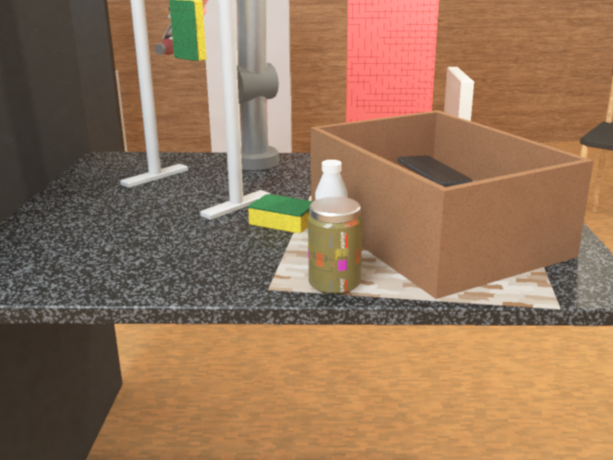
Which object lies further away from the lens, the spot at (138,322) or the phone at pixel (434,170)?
the phone at pixel (434,170)
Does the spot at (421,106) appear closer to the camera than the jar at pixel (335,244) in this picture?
no
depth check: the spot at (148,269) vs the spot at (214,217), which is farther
the spot at (214,217)
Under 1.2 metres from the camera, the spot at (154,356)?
no
